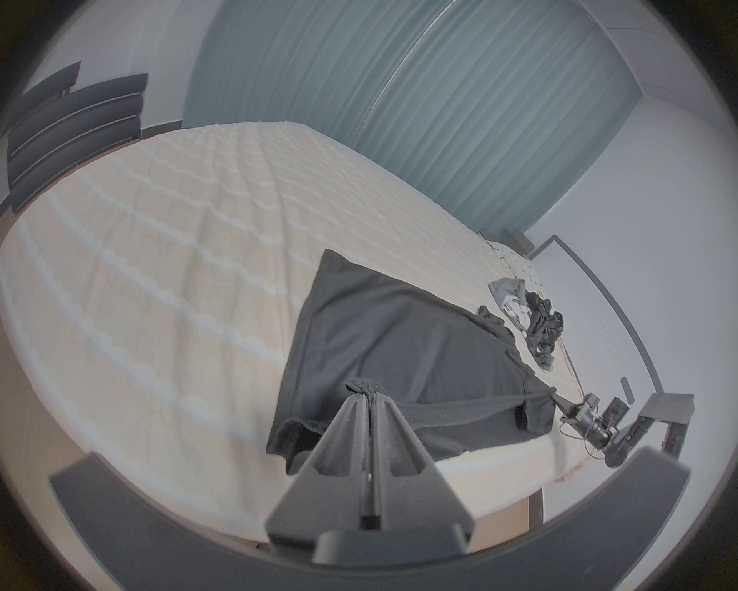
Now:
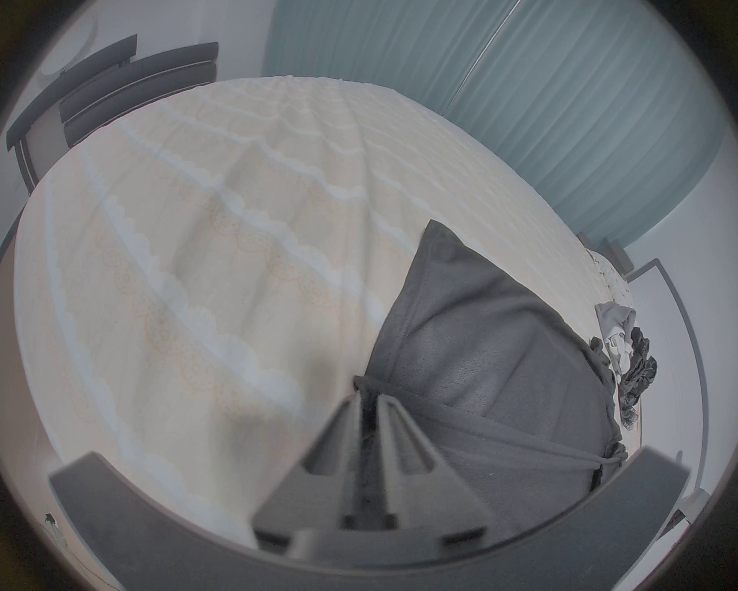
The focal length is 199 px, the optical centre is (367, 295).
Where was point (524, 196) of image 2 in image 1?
[418, 210]
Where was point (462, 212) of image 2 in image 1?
[353, 237]
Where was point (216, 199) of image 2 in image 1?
[194, 252]
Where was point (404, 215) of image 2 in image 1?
[309, 248]
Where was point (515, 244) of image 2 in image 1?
[397, 252]
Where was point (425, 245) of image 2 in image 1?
[322, 266]
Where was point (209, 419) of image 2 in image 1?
[220, 366]
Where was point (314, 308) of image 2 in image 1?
[264, 306]
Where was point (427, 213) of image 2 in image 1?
[325, 244]
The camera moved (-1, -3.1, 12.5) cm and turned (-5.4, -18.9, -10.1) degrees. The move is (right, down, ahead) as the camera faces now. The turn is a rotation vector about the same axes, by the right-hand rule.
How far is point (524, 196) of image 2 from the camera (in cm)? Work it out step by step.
Same point in image 1: (418, 210)
Lens distortion: too large to triangulate
Depth by eye: about 55.1 cm
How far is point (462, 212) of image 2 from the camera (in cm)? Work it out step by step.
Same point in image 1: (353, 237)
Lens distortion: too large to triangulate
Depth by eye: about 25.6 cm
